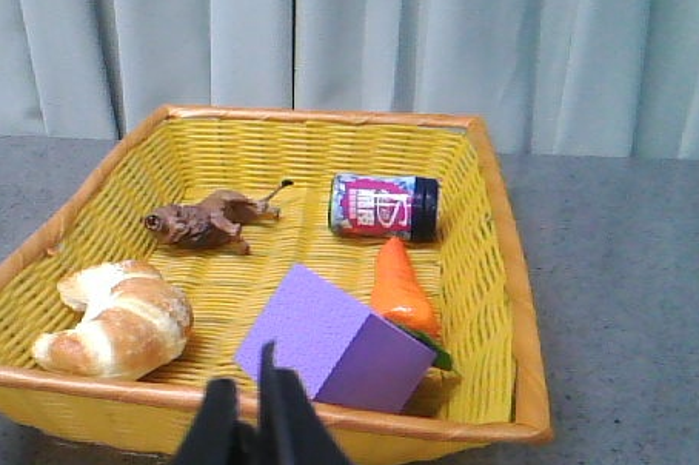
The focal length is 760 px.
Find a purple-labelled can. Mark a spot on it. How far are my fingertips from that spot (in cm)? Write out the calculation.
Where the fingertips would meet: pixel (259, 433), depth ≈ 11.7 cm
Purple-labelled can: pixel (370, 205), depth ≈ 55.4 cm
Ahead = object depth - fingertip depth = 55.4 - 11.7 = 43.7 cm
Right of the fingertips ≈ 9.2 cm
Down from the fingertips ≈ -4.6 cm
Distance = √(ahead² + right² + down²) = √(43.7² + 9.2² + (-4.6)²) = 44.9 cm
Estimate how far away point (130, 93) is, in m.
0.81
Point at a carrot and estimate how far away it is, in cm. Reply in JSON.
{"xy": [401, 301], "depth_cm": 43.4}
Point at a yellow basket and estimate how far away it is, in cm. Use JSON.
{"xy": [188, 151], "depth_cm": 66.9}
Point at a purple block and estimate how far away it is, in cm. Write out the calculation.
Location: (353, 359)
Edges: (261, 311), (404, 401)
Apparent size = √((404 - 261)² + (401 - 311)²) = 169 px
True size ≈ 8.1 cm
Depth = focal length · true size / apparent size = 760 · 8.1 / 169 = 36.4 cm
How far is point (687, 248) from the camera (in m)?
0.58
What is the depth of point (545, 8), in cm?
71.2
